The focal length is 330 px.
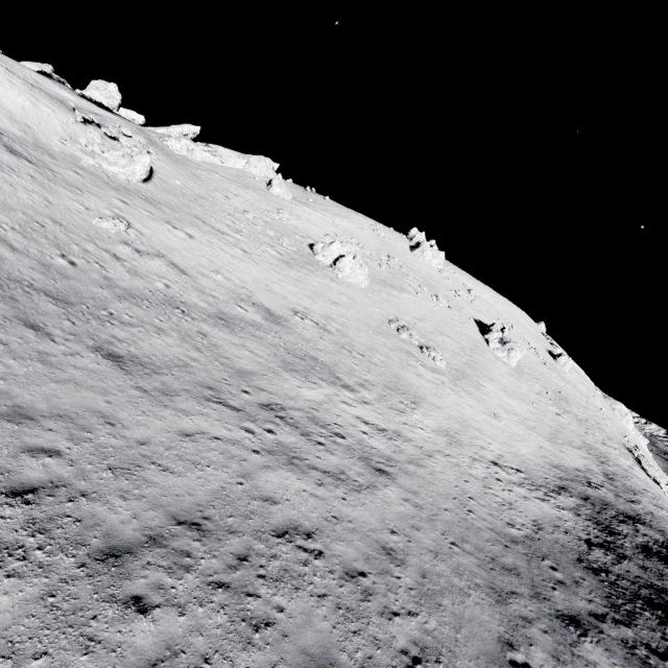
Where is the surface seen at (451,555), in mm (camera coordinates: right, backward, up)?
(4153, -11812, -7844)

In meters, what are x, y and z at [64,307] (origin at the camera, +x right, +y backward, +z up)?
(-9.96, -12.33, 0.98)

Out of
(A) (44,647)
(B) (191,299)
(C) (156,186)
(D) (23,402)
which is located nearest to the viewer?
(A) (44,647)

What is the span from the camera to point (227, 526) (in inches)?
331

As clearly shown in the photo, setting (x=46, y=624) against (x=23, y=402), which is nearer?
(x=46, y=624)

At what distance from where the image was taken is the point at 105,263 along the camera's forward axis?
53.1 ft

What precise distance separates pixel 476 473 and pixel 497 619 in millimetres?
9415

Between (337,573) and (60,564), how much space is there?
6154mm

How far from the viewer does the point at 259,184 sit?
50.7 meters

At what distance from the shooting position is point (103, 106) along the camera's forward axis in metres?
40.1

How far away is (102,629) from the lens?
553 centimetres

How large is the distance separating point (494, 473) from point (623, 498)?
1477 centimetres

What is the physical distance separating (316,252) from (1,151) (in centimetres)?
2462

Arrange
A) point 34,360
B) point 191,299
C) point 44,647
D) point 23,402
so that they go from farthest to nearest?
point 191,299 → point 34,360 → point 23,402 → point 44,647

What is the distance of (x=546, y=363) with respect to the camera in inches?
2222

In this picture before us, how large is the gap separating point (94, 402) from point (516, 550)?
17.0 meters

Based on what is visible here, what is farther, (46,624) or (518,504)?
(518,504)

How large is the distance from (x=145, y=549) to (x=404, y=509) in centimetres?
915

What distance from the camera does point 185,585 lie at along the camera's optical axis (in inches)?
266

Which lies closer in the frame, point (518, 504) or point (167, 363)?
point (167, 363)

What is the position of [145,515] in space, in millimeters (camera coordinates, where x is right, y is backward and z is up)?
(-4286, -7598, -4119)

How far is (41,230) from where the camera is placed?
1521 cm

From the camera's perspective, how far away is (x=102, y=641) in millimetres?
5410
